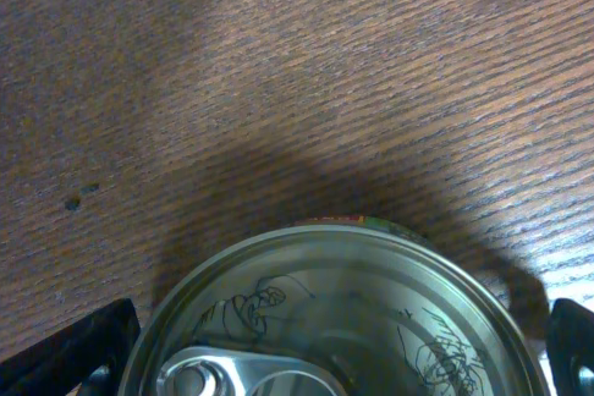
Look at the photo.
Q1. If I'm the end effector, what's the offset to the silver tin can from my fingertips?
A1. 0.2 centimetres left / 2.1 centimetres up / 1.5 centimetres back

